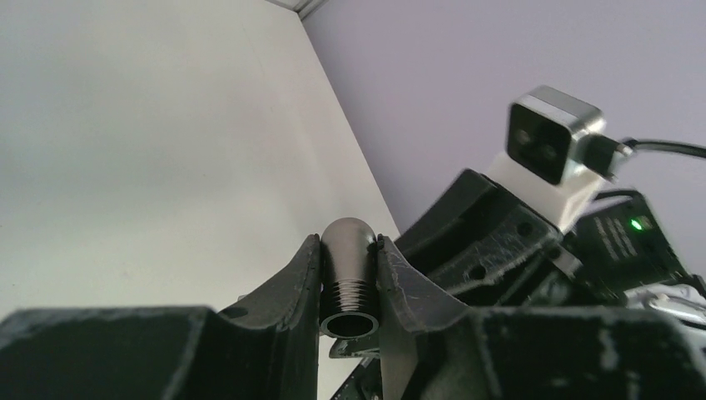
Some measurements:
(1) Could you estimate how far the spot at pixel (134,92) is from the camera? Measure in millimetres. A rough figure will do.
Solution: 428
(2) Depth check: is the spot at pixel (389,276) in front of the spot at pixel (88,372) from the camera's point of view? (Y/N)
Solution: N
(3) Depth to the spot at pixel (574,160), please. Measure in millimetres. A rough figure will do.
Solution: 184
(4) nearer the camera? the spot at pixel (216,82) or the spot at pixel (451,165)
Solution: spot at pixel (216,82)
